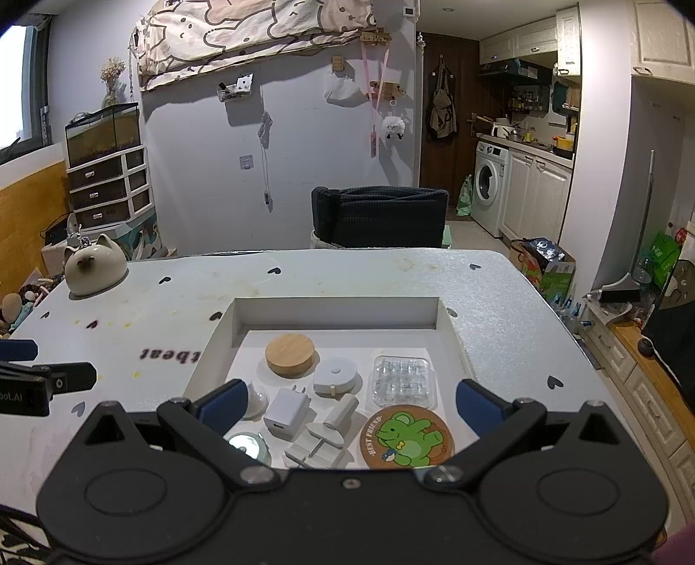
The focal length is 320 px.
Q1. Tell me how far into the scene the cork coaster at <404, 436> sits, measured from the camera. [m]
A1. 0.316 meters

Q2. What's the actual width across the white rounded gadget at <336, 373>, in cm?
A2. 5.0 centimeters

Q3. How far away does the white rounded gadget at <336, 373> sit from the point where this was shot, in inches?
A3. 15.2 inches

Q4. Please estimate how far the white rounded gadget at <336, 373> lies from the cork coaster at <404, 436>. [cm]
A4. 11.4 centimeters

